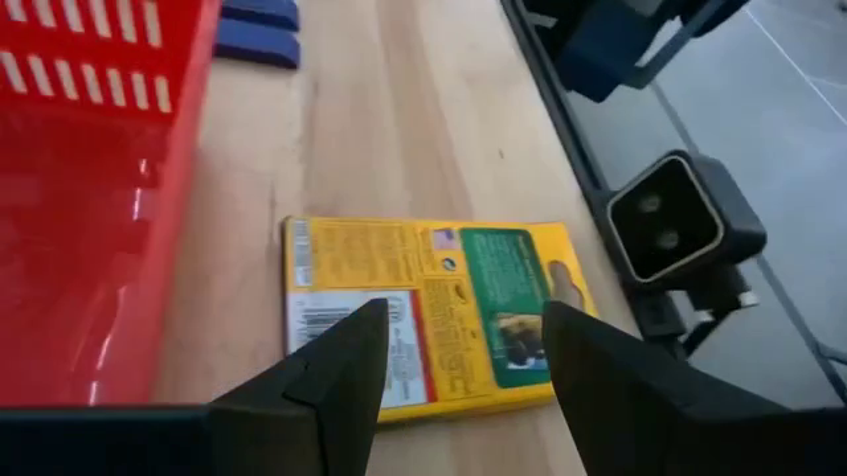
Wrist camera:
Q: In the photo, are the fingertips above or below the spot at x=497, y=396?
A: Above
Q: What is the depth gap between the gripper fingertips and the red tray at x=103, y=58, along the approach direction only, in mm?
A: 48 millimeters
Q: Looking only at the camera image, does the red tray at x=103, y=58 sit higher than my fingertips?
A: Yes
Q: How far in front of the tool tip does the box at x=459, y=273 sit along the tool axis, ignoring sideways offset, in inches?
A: 1.8 inches
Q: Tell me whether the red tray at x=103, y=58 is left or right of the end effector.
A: Left
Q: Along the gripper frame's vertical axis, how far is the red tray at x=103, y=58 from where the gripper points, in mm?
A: Up by 64 millimeters
